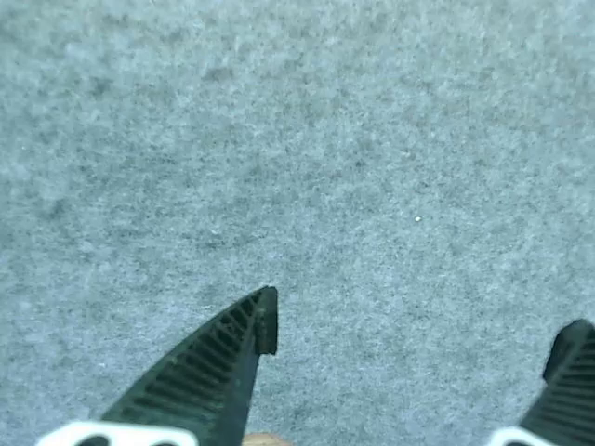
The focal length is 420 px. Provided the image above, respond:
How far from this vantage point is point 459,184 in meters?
0.17

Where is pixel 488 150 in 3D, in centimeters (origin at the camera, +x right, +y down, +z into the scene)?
(7.5, -3.0, 17.4)

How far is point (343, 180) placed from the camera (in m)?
0.17

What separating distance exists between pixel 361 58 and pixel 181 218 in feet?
0.31

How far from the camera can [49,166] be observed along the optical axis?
158 mm

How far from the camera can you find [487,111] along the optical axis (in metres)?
0.17

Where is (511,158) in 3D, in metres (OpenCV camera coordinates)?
(0.085, -0.027, 0.175)

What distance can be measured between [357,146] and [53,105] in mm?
116

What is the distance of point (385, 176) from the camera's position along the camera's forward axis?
0.559 feet

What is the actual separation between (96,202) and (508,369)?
18.6 cm

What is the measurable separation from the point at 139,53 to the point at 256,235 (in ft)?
0.27

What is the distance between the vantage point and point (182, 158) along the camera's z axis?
0.533 ft

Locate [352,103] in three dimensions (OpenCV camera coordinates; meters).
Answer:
(0.018, -0.048, 0.166)

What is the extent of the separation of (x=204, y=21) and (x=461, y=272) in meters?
0.14

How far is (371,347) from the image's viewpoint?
17.9cm

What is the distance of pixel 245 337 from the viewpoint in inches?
4.07

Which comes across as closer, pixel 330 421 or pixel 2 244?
pixel 2 244

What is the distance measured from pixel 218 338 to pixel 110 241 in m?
0.09

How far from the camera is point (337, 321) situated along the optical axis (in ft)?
0.58
